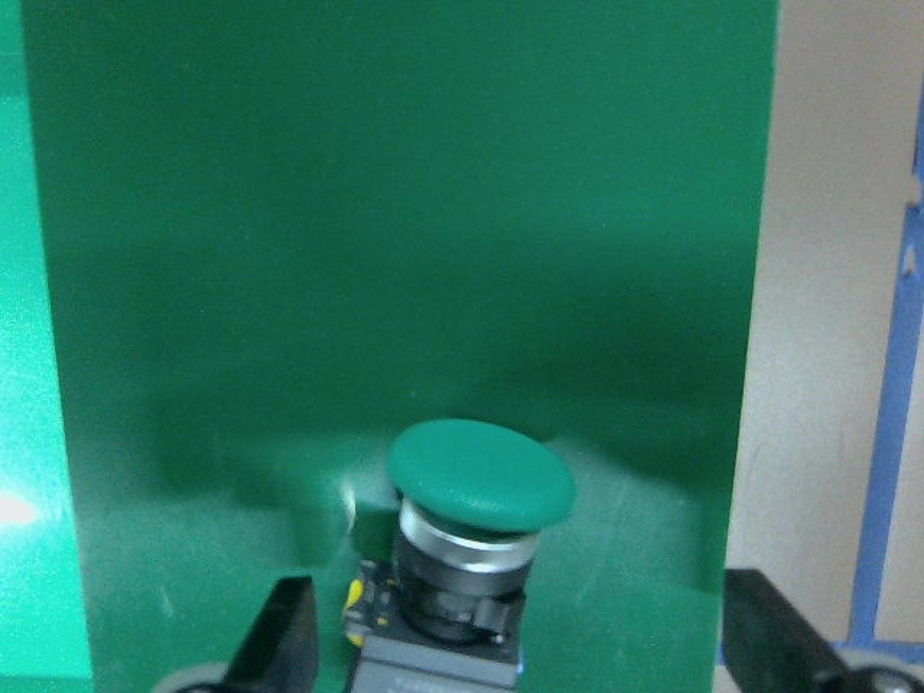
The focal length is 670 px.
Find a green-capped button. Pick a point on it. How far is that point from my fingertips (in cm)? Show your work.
Where the fingertips would meet: at (514, 588), depth ≈ 16.0 cm
Green-capped button: at (482, 475), depth ≈ 14.0 cm
Forward = object depth - fingertip depth = 14.0 - 16.0 = -2.0 cm
Right of the fingertips ≈ -0.8 cm
Down from the fingertips ≈ -3.1 cm
Distance = sqrt(forward^2 + right^2 + down^2) = sqrt((-2.0)^2 + (-0.8)^2 + (-3.1)^2) = 3.8 cm
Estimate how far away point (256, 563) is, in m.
0.154
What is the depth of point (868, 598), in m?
0.235
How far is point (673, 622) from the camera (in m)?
0.155
